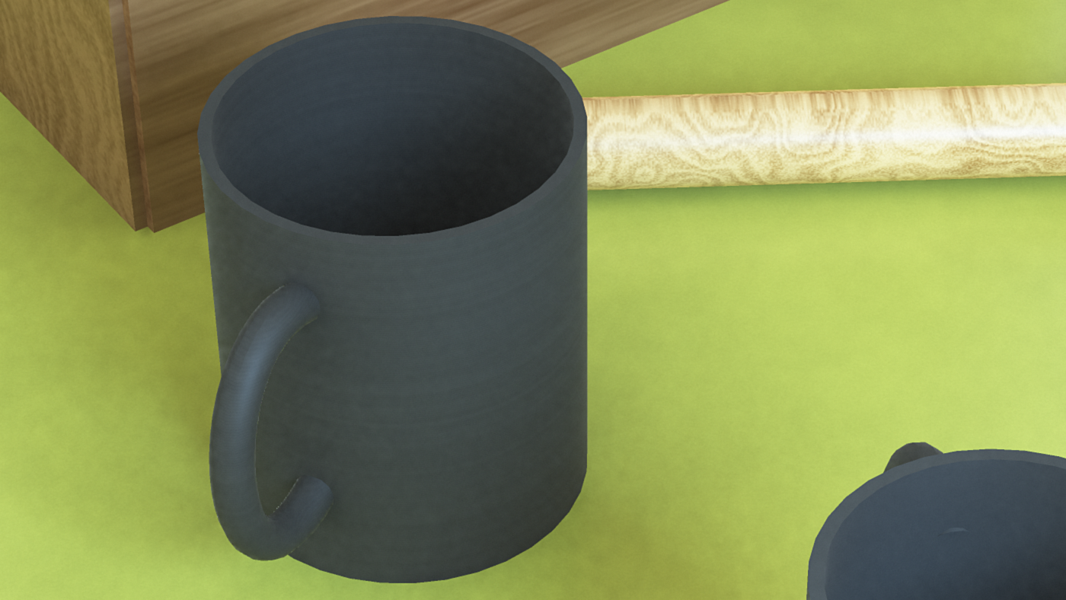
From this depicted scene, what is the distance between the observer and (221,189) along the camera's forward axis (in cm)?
67.2

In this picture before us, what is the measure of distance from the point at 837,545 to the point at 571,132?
15.8cm

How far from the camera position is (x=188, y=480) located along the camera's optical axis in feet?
2.453

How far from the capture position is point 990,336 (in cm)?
78.7

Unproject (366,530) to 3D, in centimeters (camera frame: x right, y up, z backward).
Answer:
(-3.8, -5.3, -71.0)

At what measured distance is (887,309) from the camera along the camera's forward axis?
0.796 metres

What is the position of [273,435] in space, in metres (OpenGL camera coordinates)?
(-0.059, -0.031, -0.705)

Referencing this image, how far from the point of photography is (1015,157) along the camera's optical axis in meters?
0.823

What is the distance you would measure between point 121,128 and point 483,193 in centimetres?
11.3

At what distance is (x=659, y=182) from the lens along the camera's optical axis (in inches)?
32.51

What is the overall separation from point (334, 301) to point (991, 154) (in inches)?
9.06

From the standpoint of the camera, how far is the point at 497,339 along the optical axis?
681mm

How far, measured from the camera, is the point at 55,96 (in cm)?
83.8

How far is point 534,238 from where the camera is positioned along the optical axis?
672mm

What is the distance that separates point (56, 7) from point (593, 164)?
148 mm

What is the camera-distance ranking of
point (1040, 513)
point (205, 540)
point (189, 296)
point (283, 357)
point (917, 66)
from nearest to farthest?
1. point (1040, 513)
2. point (283, 357)
3. point (205, 540)
4. point (189, 296)
5. point (917, 66)

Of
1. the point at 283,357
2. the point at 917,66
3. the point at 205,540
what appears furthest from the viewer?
the point at 917,66

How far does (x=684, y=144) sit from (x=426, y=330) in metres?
0.167

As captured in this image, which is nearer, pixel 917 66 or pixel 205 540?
pixel 205 540

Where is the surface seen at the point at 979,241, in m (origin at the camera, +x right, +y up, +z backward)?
(0.118, 0.015, -0.817)

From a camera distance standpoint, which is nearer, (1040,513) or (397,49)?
(1040,513)

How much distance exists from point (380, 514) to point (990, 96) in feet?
0.732

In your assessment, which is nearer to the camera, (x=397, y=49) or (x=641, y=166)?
(x=397, y=49)
